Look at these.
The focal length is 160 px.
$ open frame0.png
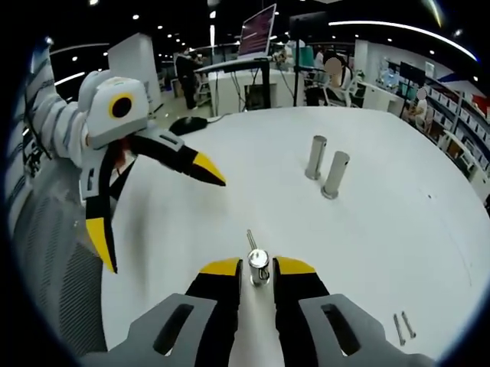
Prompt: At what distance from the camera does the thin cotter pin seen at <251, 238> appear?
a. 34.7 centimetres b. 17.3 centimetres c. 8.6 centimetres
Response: b

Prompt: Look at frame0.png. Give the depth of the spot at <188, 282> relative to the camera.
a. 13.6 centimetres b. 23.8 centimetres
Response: a

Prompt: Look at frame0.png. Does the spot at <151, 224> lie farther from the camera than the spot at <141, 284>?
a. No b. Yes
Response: b

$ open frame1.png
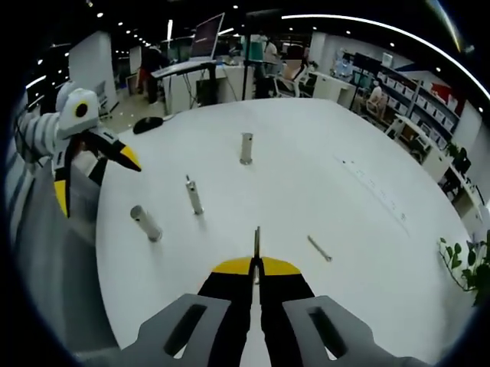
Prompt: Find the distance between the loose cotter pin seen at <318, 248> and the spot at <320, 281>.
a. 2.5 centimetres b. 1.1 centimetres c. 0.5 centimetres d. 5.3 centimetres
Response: d

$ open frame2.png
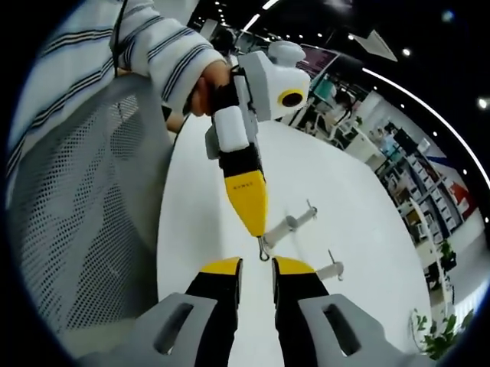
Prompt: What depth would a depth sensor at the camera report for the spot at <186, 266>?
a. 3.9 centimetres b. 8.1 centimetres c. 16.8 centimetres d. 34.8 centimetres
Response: c

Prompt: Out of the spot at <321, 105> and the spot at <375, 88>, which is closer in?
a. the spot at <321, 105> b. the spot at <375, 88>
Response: a

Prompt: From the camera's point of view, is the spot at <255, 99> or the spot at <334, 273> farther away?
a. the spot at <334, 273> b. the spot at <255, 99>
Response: a

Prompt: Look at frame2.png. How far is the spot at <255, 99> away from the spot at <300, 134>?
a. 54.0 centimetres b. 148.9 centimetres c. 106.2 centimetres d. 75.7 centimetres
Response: a

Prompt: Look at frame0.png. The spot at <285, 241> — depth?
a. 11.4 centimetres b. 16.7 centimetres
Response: b

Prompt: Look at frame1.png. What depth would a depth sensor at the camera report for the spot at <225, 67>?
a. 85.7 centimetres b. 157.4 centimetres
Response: b

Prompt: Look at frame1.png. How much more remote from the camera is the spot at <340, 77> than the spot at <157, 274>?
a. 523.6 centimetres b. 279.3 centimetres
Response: b

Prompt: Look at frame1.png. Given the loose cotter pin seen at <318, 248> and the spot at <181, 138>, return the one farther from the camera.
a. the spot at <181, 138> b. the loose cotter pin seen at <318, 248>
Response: a

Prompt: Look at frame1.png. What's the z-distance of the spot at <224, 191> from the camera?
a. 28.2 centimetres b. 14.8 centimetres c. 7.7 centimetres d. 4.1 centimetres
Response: a

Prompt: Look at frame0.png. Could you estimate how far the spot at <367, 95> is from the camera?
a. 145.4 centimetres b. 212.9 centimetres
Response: b

